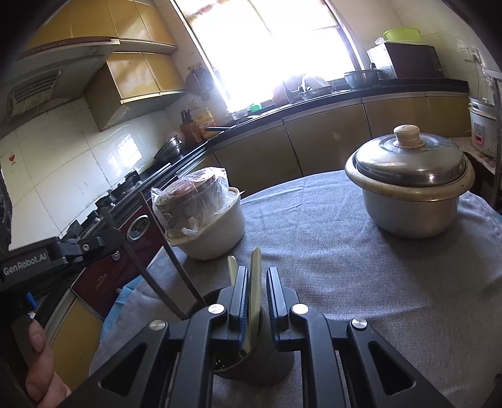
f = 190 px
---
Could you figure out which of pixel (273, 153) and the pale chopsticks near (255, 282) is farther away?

pixel (273, 153)

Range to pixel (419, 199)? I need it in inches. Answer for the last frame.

6.0

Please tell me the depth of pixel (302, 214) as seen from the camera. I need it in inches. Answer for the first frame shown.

15.1

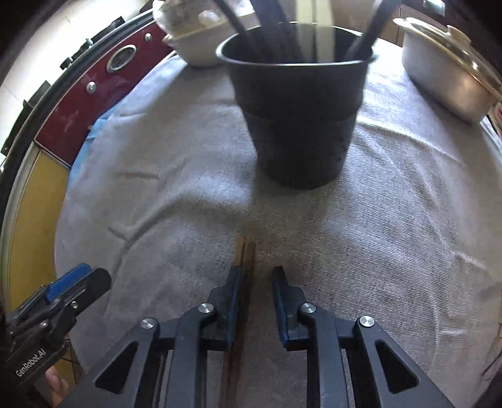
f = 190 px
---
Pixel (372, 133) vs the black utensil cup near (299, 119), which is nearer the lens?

black utensil cup near (299, 119)

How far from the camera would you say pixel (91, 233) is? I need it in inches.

7.3

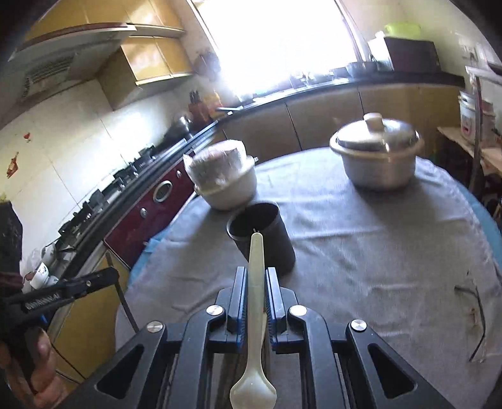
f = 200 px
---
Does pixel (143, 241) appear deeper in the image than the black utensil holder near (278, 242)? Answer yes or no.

yes

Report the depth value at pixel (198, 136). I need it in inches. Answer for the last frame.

37.2

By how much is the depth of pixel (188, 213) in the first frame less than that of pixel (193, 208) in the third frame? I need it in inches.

12.7

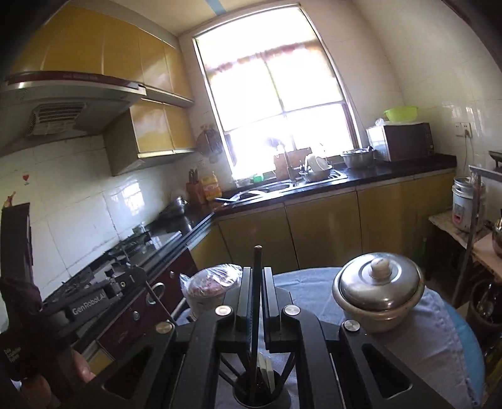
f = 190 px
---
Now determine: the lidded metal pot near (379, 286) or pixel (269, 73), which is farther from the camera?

pixel (269, 73)

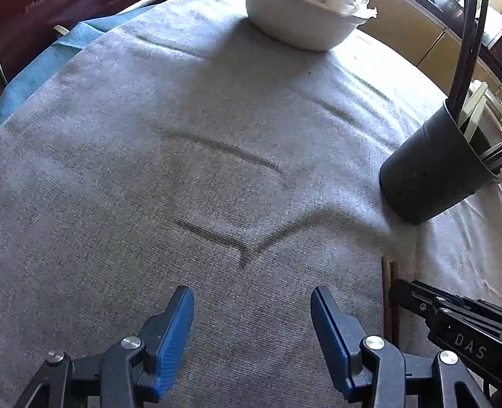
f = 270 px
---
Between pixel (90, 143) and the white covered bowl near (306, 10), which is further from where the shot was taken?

white covered bowl near (306, 10)

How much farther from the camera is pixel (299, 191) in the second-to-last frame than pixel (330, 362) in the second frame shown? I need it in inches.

39.1

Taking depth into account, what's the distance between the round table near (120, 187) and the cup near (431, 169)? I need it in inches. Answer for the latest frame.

9.2

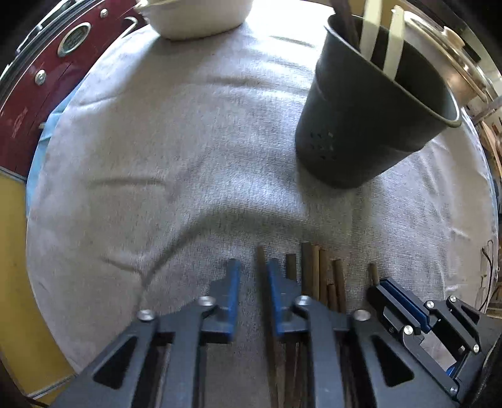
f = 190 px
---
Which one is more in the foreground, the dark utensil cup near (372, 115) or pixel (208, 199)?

dark utensil cup near (372, 115)

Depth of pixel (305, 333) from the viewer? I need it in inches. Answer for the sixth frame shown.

2.6

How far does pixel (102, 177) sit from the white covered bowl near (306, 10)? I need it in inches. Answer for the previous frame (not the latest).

11.1

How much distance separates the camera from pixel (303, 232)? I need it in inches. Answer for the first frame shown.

13.4

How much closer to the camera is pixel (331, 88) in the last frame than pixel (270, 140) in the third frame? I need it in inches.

42.9

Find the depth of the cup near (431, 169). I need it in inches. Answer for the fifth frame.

7.0

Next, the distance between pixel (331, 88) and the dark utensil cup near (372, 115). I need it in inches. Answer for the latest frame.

0.9

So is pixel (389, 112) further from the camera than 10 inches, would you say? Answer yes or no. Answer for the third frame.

yes

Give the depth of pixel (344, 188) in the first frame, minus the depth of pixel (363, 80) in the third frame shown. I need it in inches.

-15.0

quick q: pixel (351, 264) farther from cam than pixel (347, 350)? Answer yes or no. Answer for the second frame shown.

yes

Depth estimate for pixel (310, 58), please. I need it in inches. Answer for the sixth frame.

6.4

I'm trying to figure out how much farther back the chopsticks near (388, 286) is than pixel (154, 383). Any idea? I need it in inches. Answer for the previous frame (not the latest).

4.9

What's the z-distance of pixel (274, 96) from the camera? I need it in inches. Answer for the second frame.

2.6

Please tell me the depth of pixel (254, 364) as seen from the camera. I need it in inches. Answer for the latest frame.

4.6

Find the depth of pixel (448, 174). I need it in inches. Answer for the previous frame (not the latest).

6.5

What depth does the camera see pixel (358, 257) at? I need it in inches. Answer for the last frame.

5.1

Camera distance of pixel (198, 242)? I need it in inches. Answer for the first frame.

13.1

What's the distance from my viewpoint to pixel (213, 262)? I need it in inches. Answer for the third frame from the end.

41.6

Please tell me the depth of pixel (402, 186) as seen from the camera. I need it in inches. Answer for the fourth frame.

34.3

